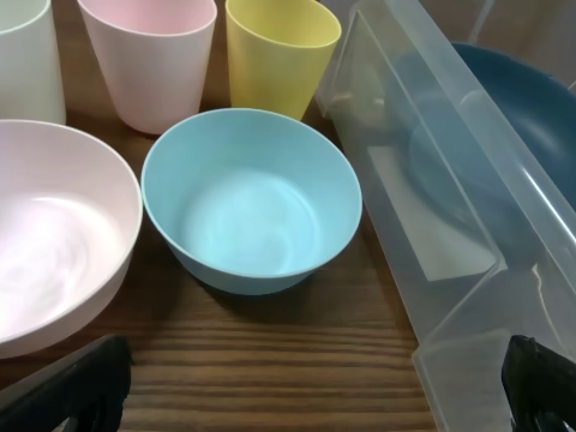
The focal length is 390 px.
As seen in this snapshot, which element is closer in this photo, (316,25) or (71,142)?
(71,142)

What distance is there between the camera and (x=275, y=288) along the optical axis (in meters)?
0.207

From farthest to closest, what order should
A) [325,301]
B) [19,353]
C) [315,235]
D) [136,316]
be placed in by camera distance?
[315,235], [325,301], [136,316], [19,353]

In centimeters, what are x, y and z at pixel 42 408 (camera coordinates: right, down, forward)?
(-4.2, 3.3, 7.1)

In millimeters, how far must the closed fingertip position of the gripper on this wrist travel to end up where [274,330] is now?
125

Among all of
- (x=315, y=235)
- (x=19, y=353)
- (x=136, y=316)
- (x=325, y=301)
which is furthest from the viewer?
(x=315, y=235)

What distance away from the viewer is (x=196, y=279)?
22.5 centimetres

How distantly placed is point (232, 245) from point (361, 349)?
98 millimetres

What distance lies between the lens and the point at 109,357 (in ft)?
0.297

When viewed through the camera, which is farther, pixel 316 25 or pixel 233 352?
pixel 316 25

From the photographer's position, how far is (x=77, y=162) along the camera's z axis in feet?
0.727

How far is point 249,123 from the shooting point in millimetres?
252

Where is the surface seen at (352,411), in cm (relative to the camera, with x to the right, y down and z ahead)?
(3.3, 10.0, 19.7)

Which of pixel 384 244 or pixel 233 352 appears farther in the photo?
pixel 384 244

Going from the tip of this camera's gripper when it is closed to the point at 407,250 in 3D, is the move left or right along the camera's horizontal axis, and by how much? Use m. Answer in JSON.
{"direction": "right", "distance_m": 0.069}

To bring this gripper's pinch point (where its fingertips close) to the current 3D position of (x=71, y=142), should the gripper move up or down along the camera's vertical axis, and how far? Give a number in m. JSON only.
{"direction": "up", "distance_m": 0.073}

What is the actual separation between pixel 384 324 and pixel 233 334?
8.9 cm

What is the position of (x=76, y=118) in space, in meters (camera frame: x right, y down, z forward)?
(-0.146, -0.068, 0.281)

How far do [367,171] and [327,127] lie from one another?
0.069 metres

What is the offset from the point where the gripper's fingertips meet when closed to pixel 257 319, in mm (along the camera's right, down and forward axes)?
(-23, 24, 123)

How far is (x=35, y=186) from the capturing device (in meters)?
0.231

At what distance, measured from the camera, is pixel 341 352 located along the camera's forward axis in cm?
21.5

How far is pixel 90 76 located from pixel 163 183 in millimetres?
144

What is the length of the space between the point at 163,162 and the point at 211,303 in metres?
0.083

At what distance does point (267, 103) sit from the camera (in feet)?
0.910

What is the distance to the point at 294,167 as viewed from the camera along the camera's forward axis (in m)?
0.267

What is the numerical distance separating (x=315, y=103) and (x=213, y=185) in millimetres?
134
